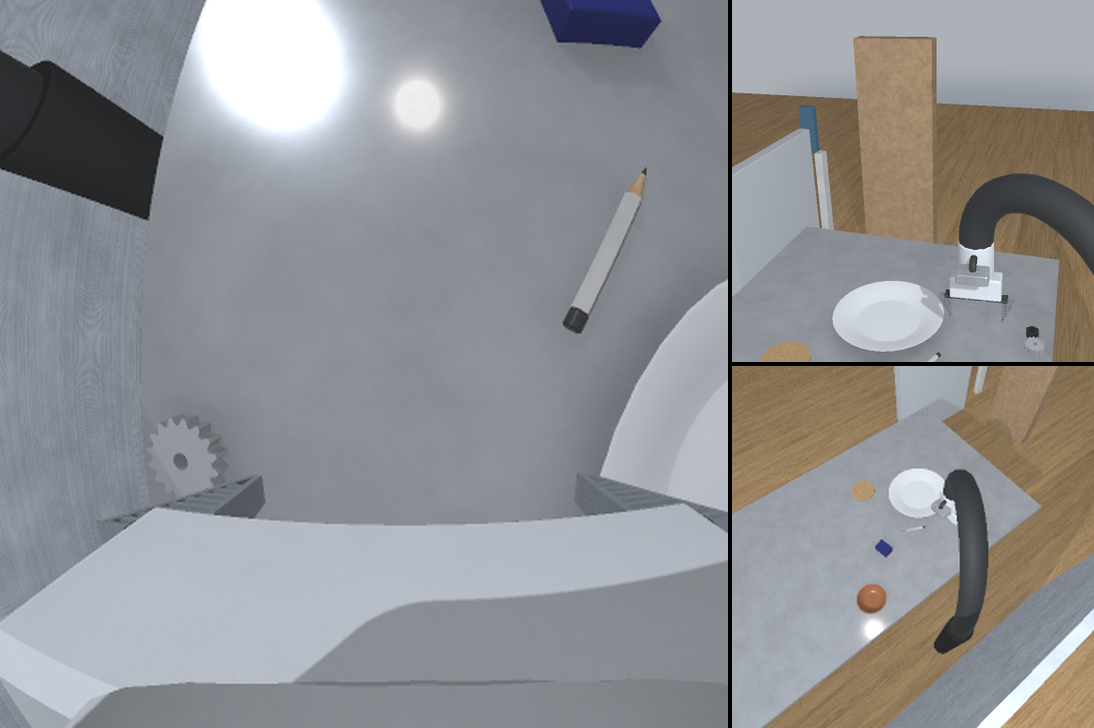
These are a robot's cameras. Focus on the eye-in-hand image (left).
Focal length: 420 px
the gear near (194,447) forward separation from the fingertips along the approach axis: 5.8 centimeters.
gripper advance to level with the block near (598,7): 3.5 centimeters.
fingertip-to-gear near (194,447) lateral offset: Left: 11.1 centimeters.
